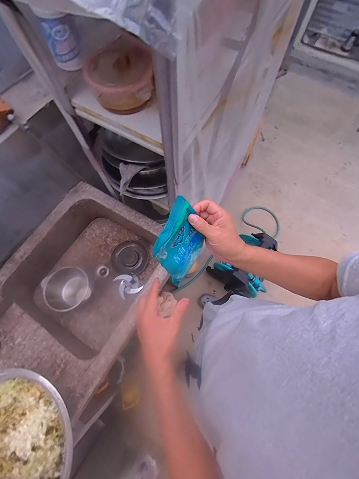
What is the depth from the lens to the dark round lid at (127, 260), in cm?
93.3
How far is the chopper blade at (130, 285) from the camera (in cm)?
87.1
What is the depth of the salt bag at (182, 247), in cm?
38.4
